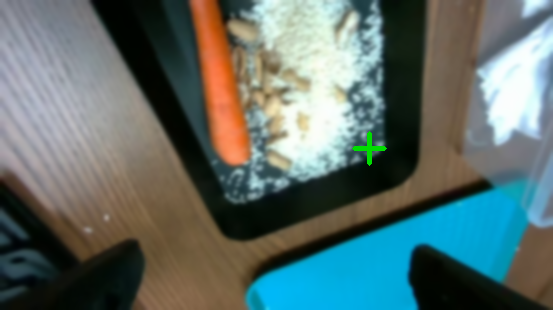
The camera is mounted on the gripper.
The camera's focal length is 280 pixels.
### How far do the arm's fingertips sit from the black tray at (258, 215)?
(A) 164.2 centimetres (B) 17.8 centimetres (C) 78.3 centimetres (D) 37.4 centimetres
B

